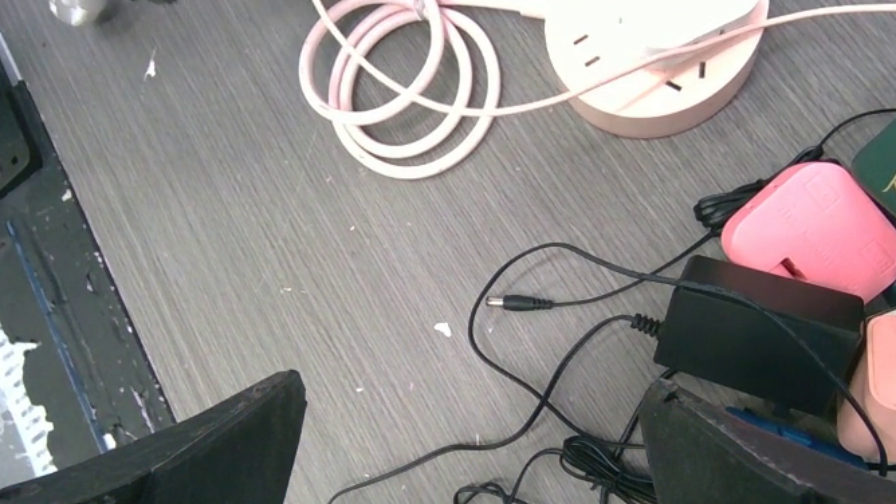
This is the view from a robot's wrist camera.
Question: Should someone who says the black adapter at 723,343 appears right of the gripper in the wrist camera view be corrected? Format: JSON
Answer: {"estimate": "no"}

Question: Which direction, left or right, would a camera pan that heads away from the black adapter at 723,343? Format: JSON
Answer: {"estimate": "left"}

